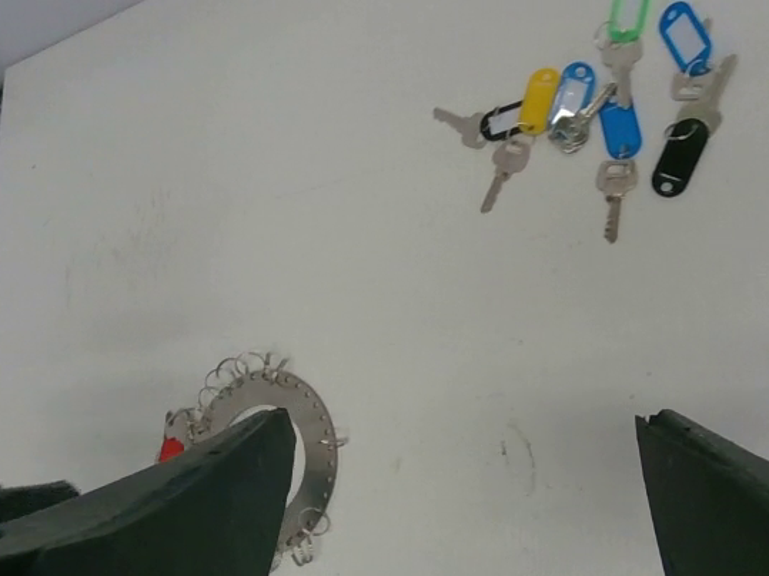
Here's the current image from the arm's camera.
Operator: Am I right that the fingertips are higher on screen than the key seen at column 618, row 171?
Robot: No.
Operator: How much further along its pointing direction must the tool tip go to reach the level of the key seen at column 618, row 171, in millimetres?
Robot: 244 mm.
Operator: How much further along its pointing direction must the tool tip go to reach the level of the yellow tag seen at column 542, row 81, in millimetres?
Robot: 314 mm.
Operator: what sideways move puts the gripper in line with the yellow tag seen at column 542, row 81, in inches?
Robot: 1.9 in right.
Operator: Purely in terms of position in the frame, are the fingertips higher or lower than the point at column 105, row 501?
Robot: Higher.
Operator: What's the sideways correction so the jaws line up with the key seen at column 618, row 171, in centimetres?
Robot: 9.3 cm right.
